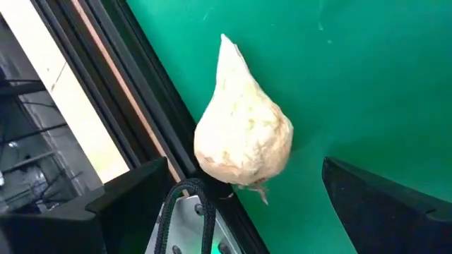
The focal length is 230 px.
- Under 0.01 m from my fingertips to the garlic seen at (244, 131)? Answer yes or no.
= no
